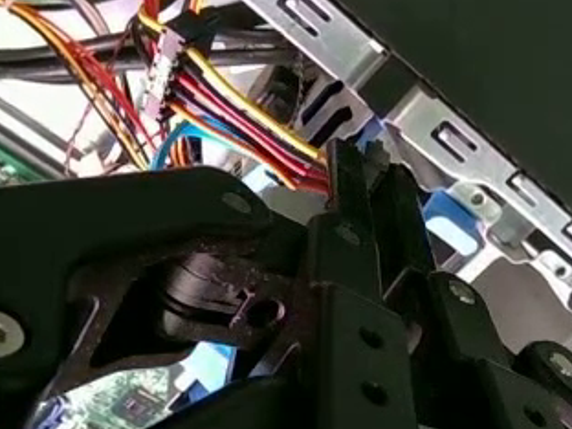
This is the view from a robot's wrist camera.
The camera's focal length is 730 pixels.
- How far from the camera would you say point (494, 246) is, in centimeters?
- approximately 19.9 centimeters
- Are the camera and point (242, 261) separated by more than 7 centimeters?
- yep
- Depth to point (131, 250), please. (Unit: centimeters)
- approximately 9.5 centimeters
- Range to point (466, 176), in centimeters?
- approximately 17.6 centimeters
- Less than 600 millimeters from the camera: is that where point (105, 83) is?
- yep
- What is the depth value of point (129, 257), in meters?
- approximately 0.095 meters
